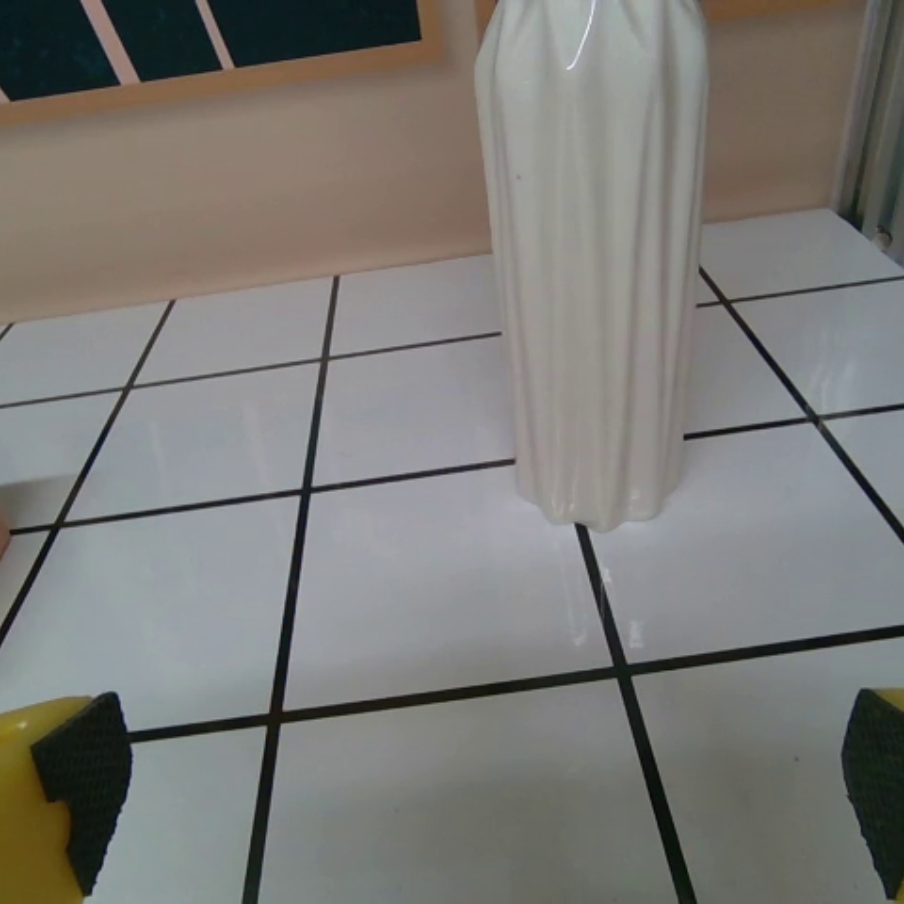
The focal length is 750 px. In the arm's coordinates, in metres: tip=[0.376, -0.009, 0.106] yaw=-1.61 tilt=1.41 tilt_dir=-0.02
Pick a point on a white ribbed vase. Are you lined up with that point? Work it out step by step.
White ribbed vase: pixel (592, 85)
Spot straight below the gripper: below the picture
Error right in the picture ≈ 0.033 m
Error up in the picture ≈ 0.129 m
Picture right, in the arm's axes = (cos(yaw), sin(yaw)) = (cos(-1.61), sin(-1.61)) = (-0.039, -0.999)
Picture up, in the arm's axes = (-sin(yaw), cos(yaw)) = (0.999, -0.039)
Move = error right × picture right + error up × picture up = 0.033 × (-0.039, -0.999) + 0.129 × (0.999, -0.039) = (0.128, -0.038) m
Target = tip + move = (0.376, -0.009) + (0.128, -0.038) = (0.504, -0.047) m
Length of the move = √(0.128² + (-0.038)²) = 0.134 m
Lined up (within 0.02 m)? 0.134 ≥ 0.02, so no
